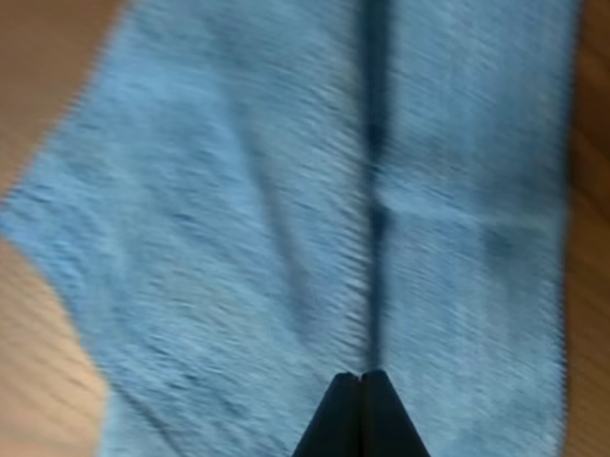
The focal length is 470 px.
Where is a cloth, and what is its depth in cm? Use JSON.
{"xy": [281, 211], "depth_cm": 16.3}
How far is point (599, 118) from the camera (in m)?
0.152
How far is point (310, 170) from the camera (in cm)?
15.9
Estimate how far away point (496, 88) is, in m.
0.150
